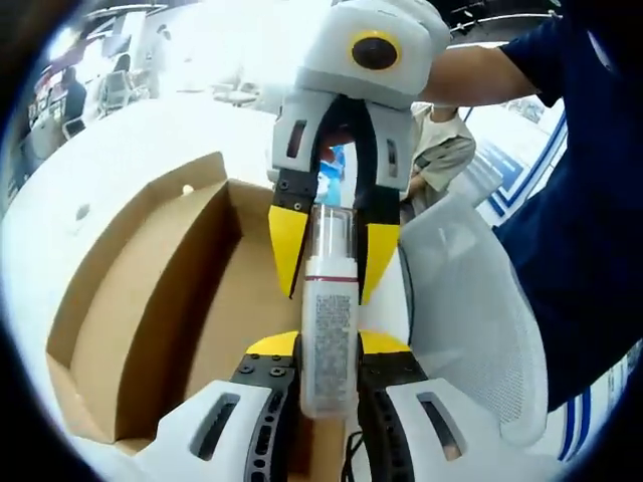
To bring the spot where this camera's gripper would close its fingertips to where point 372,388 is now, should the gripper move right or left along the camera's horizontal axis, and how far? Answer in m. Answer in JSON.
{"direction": "right", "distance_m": 0.017}

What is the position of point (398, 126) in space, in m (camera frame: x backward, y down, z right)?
(-0.121, -0.075, 0.045)

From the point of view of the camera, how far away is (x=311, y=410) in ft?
0.269

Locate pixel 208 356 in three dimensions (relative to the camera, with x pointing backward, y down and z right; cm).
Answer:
(-16.5, 12.0, -12.3)

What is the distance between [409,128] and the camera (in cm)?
12.3

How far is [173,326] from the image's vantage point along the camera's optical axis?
143mm

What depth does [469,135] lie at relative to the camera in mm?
673

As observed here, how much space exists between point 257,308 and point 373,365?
0.600 ft

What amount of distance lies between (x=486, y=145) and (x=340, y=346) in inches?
85.25

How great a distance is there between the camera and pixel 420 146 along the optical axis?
845 mm

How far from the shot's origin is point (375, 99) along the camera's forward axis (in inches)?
4.46

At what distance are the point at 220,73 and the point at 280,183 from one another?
286.7 centimetres

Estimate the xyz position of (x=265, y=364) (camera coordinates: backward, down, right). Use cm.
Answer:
(-7.3, 5.1, -2.6)

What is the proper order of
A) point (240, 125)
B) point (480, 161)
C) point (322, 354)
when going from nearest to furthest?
point (322, 354)
point (240, 125)
point (480, 161)

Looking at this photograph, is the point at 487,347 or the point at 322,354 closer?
the point at 322,354

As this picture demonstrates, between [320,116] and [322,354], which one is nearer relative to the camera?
[322,354]

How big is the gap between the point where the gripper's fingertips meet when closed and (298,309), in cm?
12.7

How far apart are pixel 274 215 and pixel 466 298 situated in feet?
0.985

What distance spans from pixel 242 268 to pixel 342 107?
0.215 meters

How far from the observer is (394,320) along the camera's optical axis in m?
0.278

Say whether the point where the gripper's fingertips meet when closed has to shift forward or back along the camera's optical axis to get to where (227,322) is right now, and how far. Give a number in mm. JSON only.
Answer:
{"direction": "forward", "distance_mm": 75}

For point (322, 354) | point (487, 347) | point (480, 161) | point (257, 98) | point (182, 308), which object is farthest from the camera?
point (257, 98)

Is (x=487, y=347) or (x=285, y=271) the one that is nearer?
(x=285, y=271)

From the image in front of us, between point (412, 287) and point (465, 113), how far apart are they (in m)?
2.390

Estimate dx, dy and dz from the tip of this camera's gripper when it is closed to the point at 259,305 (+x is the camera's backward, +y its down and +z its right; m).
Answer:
(-0.103, 0.026, -0.078)

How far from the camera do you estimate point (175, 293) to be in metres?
0.147

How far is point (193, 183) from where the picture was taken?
0.230 m
